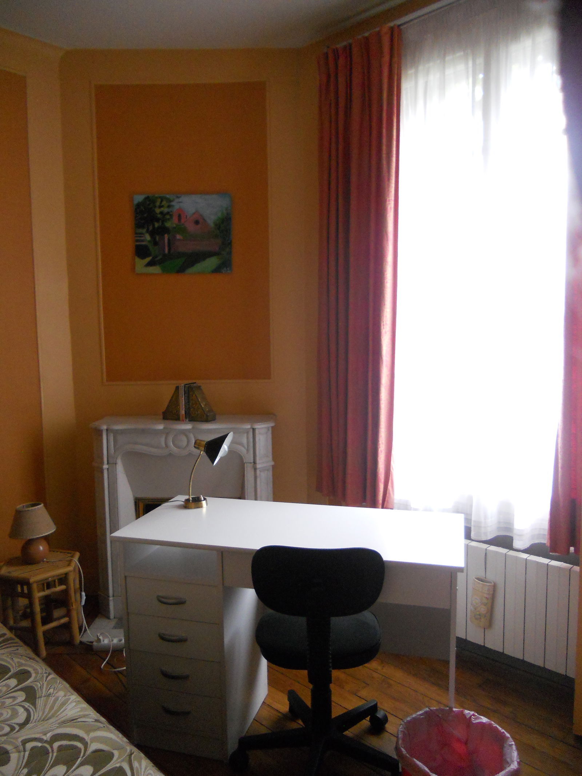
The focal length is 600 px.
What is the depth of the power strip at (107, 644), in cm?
277.8
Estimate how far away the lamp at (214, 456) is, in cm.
235.7
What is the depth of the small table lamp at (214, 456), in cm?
235.7
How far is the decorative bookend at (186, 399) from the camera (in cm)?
303.6
